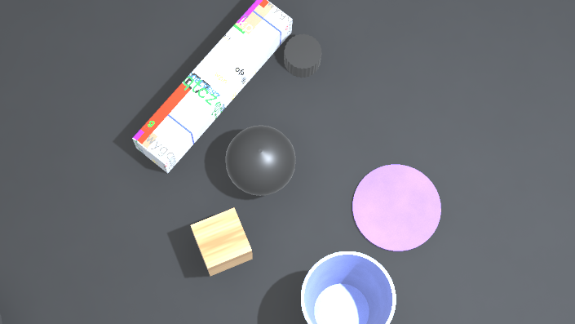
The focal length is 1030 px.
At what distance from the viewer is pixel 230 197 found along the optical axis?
1.01m

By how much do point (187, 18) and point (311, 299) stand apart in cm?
31.8

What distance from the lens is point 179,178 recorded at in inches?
39.77

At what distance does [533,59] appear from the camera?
1052mm

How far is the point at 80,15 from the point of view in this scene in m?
1.05

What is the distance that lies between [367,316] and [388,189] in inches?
4.91

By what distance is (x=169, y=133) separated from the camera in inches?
38.78

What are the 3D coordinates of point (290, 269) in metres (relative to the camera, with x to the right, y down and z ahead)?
(0.003, 0.103, 0.988)

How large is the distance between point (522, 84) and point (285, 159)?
0.27m

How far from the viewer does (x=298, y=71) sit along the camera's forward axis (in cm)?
102.5

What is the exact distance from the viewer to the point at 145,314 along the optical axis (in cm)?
97.4

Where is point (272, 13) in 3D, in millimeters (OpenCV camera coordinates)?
(-15, -147, 1021)

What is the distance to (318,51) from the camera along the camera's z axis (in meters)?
1.02

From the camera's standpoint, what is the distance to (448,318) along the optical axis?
978 mm

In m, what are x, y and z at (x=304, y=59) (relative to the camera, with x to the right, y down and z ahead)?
(0.017, -0.101, 1.019)

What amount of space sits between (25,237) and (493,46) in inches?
19.77
